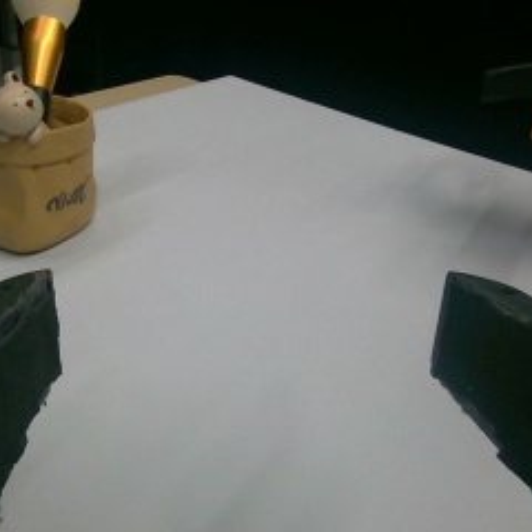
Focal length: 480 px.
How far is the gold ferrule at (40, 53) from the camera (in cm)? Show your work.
Physical span ≈ 2.3 cm
Opposite edges: (23, 53), (60, 53)
Apparent span = 60 - 23 = 37 px
Depth = focal length * physical span / apparent span = 480 * 2.3 / 37 = 29.8 cm
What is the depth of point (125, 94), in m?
0.638
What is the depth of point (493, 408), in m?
0.082
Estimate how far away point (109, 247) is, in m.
0.324
